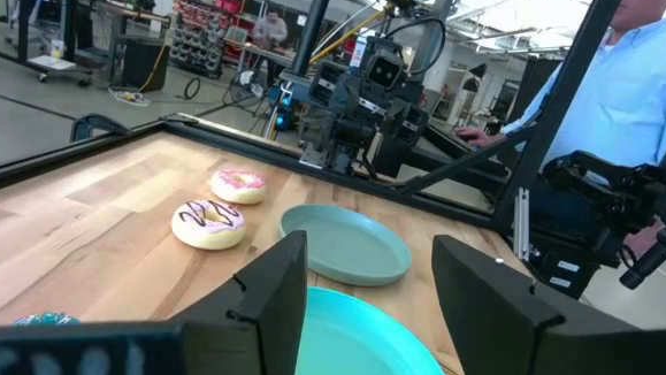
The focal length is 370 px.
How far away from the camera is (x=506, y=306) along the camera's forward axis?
0.069m

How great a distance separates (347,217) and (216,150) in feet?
1.068

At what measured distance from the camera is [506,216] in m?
0.777

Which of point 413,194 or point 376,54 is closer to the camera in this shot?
point 376,54

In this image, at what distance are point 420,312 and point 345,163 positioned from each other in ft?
1.303

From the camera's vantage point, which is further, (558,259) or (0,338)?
(558,259)

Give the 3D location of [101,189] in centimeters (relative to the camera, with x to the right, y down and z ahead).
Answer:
(-29.1, 0.2, 47.2)

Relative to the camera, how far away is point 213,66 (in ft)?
14.391

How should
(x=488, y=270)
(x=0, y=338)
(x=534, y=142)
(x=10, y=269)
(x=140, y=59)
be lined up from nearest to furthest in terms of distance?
(x=0, y=338) → (x=488, y=270) → (x=10, y=269) → (x=534, y=142) → (x=140, y=59)

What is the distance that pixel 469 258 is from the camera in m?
0.089

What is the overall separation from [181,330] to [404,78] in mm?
598

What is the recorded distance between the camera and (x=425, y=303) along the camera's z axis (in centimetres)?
43.9

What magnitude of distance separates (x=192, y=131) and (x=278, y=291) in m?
0.757

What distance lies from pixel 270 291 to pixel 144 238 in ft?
1.249

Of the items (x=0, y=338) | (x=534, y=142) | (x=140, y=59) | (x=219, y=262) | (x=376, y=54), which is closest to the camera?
(x=0, y=338)

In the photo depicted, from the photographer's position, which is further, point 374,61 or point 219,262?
point 374,61

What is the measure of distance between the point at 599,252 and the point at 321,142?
664 millimetres

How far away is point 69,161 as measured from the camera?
0.510 metres

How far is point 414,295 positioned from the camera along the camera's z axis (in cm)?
44.9

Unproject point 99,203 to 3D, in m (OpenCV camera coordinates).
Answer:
(-0.273, 0.018, 0.438)

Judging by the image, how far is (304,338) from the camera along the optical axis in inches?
12.58

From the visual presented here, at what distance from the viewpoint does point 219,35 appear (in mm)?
4280

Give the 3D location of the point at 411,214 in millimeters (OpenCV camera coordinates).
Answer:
(152, 53, 723)
